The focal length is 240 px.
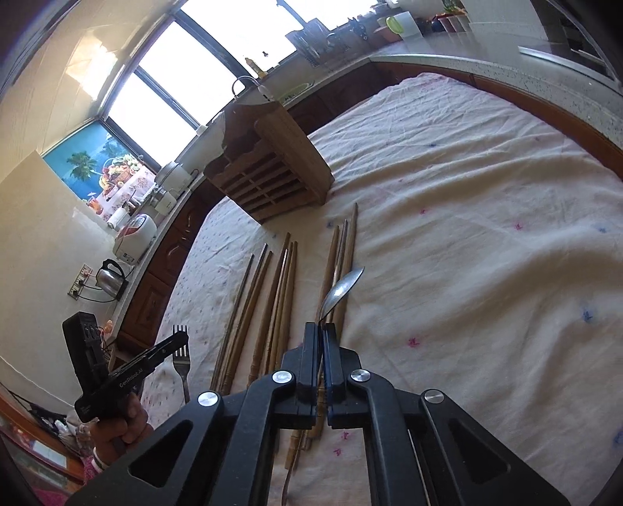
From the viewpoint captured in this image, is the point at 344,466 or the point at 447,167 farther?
the point at 447,167

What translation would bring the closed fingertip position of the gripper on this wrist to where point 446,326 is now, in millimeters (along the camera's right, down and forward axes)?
(81, 1, 4)

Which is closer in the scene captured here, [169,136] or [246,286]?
[246,286]

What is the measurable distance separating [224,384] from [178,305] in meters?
0.303

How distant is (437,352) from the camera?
128 millimetres

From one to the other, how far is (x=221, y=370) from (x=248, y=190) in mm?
248

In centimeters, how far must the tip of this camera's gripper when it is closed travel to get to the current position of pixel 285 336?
9.2

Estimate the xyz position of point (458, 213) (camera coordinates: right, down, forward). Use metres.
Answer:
(0.119, -0.045, 0.173)

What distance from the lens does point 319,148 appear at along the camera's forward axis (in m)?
0.446

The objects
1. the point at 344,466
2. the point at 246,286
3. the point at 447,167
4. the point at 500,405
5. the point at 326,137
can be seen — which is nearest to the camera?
the point at 500,405

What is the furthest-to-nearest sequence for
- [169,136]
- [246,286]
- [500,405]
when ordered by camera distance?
[169,136] > [246,286] > [500,405]

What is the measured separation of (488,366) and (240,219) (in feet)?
1.596

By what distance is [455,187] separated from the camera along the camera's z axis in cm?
18.8

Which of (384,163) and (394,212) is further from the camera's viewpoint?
(384,163)

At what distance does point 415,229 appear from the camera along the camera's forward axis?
0.194 metres

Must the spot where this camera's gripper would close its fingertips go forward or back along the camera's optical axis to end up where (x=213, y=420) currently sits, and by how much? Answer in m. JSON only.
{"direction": "back", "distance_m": 0.073}

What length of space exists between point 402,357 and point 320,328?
0.216 ft

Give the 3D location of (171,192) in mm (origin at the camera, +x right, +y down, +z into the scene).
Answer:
(-1119, -579, 1536)

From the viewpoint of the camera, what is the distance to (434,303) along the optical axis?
14.8 cm

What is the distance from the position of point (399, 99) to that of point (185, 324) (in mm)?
597

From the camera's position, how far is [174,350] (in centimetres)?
23.8

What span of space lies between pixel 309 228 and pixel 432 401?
10.06 inches

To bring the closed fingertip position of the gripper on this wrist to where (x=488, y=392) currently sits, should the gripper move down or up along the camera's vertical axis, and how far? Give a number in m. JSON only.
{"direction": "down", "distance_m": 0.033}

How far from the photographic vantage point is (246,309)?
0.281 m

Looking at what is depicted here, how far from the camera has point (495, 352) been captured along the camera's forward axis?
104mm

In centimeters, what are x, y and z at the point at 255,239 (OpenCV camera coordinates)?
(-9.8, -4.5, 37.4)

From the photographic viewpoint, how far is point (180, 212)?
1.351 meters
